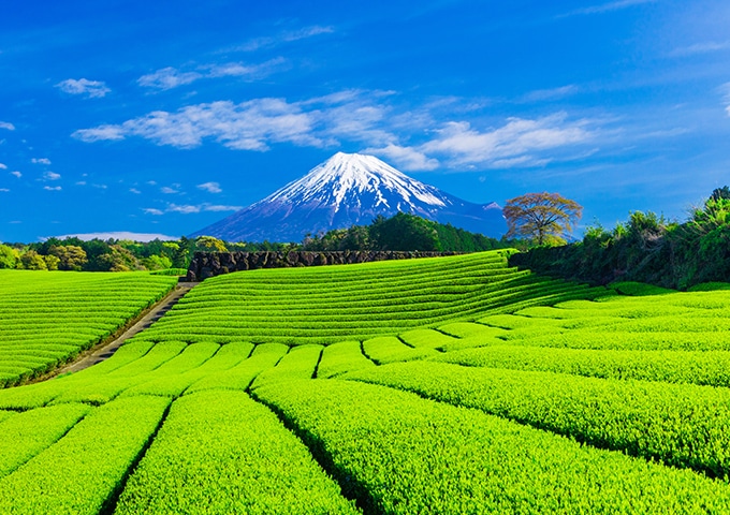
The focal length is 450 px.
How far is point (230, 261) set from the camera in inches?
1638

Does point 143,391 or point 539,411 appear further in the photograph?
point 143,391

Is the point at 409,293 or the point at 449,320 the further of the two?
the point at 409,293

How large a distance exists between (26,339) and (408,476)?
2741cm

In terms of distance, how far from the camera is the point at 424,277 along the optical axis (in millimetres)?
29125

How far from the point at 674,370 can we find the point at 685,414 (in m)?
1.65

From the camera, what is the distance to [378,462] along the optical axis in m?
5.14

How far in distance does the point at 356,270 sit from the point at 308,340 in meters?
12.3

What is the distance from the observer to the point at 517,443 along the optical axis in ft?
17.0

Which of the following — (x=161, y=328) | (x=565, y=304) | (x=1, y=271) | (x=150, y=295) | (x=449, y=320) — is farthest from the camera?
(x=1, y=271)

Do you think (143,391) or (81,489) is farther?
(143,391)

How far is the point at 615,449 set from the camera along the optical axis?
499cm

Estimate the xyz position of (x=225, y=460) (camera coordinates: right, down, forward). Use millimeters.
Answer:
(-1795, 2627, 5840)

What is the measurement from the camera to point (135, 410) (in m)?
9.38

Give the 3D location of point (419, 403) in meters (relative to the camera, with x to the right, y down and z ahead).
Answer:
(0.82, 2.22, 6.85)

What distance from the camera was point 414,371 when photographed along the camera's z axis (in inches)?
355

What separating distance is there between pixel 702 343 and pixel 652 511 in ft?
17.0

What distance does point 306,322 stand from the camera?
79.0 feet

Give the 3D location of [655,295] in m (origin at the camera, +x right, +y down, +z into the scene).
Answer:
(9.61, 1.26, 14.96)

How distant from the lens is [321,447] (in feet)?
19.6

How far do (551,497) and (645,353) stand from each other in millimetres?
4604

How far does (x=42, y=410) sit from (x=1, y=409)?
246 centimetres

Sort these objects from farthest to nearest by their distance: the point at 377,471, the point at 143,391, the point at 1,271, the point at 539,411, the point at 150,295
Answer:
1. the point at 1,271
2. the point at 150,295
3. the point at 143,391
4. the point at 539,411
5. the point at 377,471
